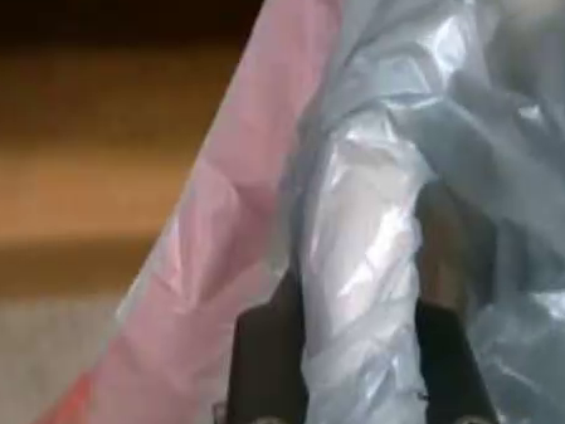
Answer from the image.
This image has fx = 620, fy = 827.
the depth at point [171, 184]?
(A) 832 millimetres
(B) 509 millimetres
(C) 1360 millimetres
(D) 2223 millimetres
B
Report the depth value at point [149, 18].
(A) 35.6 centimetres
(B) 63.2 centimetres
B
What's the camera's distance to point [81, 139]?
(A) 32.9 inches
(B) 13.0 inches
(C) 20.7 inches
C
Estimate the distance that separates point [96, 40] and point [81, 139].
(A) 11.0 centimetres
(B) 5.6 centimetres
A
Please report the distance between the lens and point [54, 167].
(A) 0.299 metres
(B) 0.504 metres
B
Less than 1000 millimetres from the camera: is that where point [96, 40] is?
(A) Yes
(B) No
A
